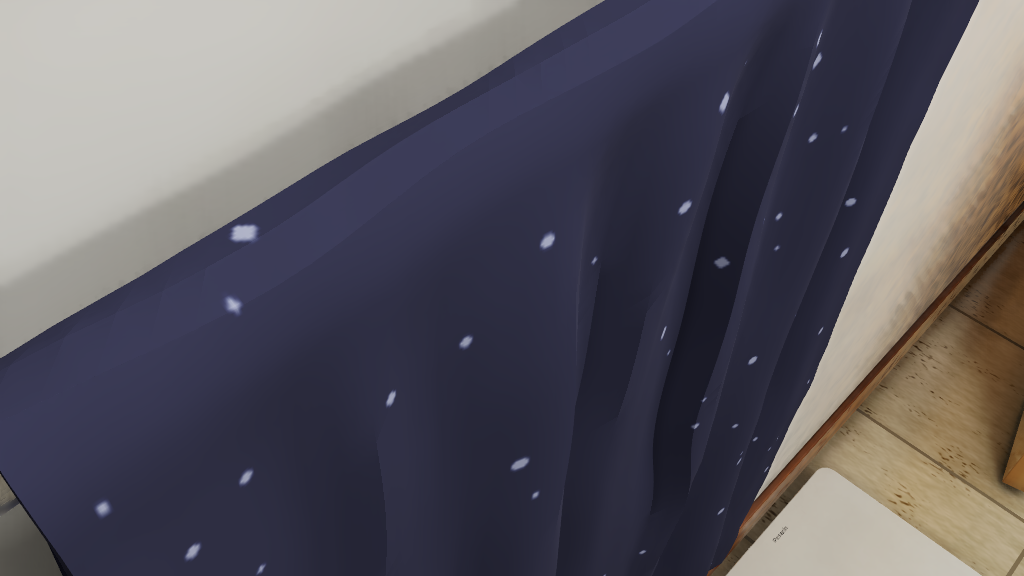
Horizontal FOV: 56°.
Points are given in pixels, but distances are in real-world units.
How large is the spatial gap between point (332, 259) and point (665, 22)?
0.122 m

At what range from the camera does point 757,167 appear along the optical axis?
371 mm

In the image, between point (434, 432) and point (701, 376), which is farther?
point (701, 376)

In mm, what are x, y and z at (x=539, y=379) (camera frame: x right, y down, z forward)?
(9, 29, 302)

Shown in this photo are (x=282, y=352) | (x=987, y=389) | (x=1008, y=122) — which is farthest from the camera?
(x=987, y=389)

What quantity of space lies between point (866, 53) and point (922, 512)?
4.109ft

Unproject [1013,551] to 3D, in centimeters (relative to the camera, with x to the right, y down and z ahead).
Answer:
(74.3, 39.0, 141.7)

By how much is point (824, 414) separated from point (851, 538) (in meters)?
0.183

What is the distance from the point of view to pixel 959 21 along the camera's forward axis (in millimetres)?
458

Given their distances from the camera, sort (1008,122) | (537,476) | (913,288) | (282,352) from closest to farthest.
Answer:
(282,352)
(537,476)
(1008,122)
(913,288)

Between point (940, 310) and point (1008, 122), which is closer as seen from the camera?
point (1008, 122)

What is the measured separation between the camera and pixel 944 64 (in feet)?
1.573

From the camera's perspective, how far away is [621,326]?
359 millimetres

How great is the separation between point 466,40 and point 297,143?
72 mm

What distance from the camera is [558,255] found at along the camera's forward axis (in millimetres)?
273

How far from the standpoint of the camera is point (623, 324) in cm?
35.8

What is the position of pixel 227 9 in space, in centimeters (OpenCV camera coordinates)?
(-7.4, -7.2, 24.8)

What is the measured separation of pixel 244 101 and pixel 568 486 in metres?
0.242

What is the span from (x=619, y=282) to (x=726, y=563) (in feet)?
3.816

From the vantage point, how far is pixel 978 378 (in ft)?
5.330

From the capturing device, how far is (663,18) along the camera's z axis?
269mm

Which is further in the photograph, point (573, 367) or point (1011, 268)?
point (1011, 268)

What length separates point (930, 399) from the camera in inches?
62.76
